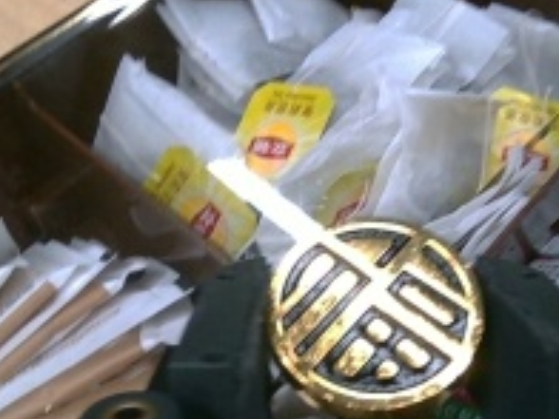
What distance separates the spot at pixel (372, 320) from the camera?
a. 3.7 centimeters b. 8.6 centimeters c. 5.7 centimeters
b
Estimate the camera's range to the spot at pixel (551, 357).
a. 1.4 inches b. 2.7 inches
b
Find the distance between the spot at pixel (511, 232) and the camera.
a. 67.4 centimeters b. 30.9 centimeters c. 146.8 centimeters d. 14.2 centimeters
d
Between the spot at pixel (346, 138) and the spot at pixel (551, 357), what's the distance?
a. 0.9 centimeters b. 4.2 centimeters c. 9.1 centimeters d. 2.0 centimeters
c
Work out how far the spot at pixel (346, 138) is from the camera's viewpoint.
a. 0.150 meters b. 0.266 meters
a
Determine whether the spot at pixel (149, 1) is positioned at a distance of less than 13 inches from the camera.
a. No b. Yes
b
